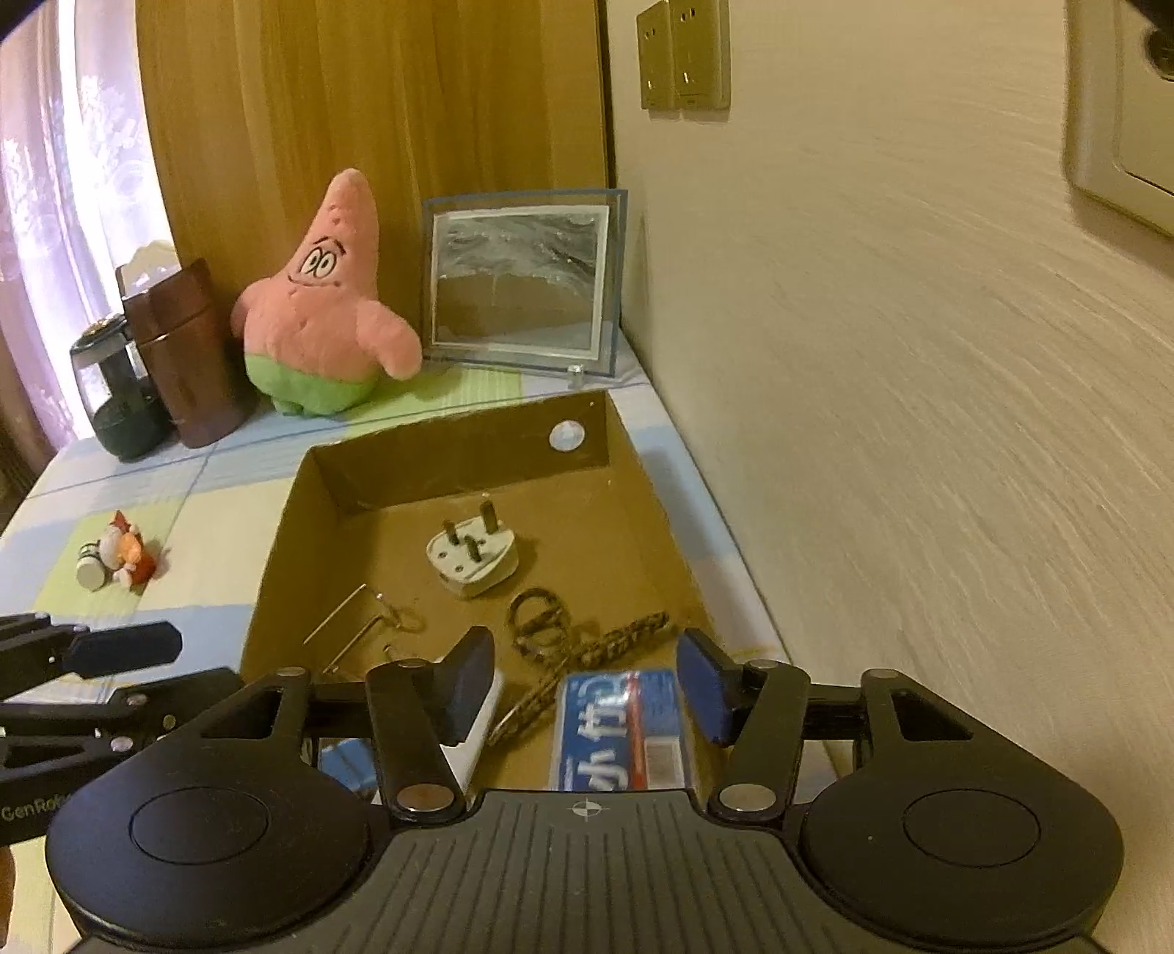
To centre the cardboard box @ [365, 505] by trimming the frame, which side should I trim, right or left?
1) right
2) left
1
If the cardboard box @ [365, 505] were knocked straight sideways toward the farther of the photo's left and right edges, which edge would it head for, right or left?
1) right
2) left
1
